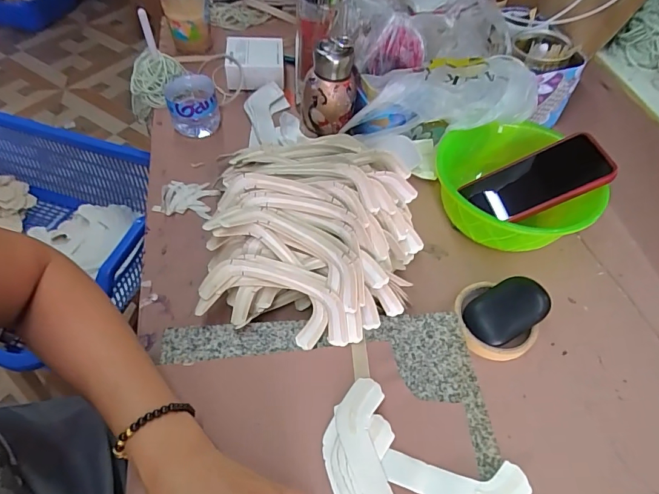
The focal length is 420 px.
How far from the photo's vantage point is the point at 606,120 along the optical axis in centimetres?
62.1

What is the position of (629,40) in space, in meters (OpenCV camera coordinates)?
(0.420, -0.286, 0.624)

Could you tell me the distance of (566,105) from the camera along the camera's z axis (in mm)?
661

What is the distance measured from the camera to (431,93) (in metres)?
0.545

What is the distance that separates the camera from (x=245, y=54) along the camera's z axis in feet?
2.320

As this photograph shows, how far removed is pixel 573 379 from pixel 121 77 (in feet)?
7.137

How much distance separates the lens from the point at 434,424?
362 millimetres

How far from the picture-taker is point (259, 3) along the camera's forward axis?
88.4 cm

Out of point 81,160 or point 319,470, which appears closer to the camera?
point 319,470

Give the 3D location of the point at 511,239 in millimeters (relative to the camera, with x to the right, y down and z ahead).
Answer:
(203, -6, 477)

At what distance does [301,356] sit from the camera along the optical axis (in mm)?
397

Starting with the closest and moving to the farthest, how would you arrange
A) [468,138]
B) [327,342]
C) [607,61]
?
[327,342] → [468,138] → [607,61]

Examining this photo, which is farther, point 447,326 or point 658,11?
point 658,11

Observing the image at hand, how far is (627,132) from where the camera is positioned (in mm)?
576

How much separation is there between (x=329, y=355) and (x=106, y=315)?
199 millimetres

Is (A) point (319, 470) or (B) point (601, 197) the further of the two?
(B) point (601, 197)

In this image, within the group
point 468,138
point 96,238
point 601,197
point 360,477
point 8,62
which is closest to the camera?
point 360,477

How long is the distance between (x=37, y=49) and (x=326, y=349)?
2658mm

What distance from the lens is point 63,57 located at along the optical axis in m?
2.183

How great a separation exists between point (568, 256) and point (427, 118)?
0.245 metres

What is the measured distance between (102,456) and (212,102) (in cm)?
46.1

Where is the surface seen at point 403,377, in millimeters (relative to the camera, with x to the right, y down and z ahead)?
(69, 124, 391)

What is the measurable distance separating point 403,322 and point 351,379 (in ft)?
0.279
